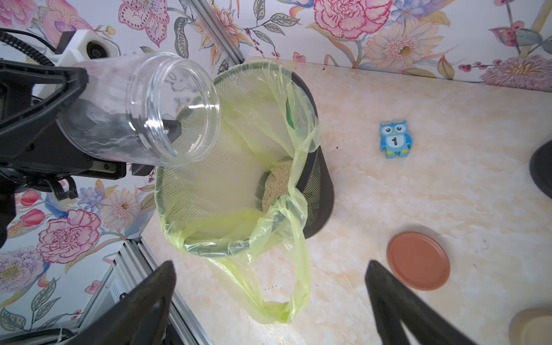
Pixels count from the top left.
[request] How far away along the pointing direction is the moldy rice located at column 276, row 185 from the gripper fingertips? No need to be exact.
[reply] 0.32 m
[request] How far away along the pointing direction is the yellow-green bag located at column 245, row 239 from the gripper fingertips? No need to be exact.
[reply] 0.07 m
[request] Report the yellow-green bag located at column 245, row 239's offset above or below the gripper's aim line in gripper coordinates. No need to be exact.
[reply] Down 0.05 m
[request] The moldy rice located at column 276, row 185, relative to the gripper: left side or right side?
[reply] Right
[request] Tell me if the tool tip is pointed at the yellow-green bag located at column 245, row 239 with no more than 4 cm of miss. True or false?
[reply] False
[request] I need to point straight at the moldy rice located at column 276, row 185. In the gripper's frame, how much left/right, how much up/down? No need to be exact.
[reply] Right 0.01 m; down 0.15 m
